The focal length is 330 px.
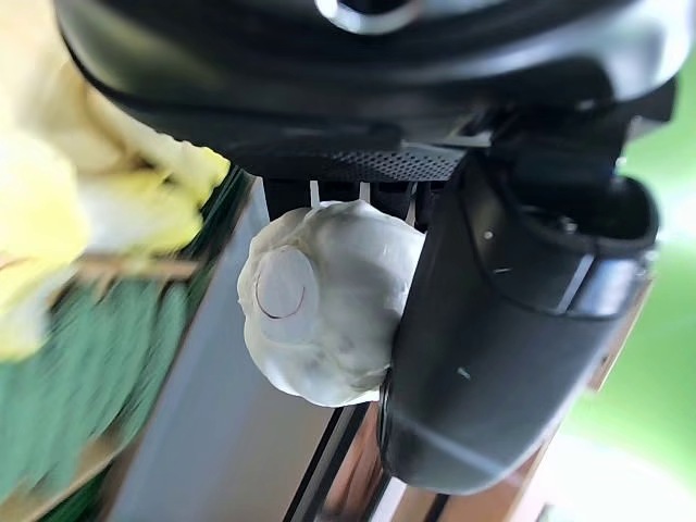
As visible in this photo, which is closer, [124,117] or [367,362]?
[367,362]

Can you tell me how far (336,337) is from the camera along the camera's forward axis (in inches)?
3.27

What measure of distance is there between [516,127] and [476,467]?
0.228ft

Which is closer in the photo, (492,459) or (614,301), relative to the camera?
(614,301)

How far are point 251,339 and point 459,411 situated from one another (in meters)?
0.058

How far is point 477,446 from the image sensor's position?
0.070m

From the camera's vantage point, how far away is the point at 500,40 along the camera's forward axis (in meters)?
0.040

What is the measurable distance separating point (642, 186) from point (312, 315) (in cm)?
7.0

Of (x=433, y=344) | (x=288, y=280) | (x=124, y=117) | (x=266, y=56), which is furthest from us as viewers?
(x=124, y=117)

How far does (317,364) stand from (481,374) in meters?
0.042

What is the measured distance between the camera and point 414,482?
0.269ft

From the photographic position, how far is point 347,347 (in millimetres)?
83

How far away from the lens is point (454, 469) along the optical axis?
0.251 ft

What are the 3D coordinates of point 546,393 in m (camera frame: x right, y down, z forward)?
(0.033, 0.021, 0.060)

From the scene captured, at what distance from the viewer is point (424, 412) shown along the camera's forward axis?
71 millimetres

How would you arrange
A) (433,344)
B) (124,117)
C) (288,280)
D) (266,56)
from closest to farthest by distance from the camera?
(266,56) < (433,344) < (288,280) < (124,117)

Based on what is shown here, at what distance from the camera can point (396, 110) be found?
49 mm

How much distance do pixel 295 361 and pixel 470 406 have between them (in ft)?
0.148

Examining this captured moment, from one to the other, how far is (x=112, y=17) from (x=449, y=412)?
0.085 metres

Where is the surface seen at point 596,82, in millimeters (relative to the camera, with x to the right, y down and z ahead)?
(31, -26, 44)

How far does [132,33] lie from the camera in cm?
4.3

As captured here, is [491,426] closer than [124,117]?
Yes

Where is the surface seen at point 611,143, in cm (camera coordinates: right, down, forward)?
(3.7, -2.0, 4.9)
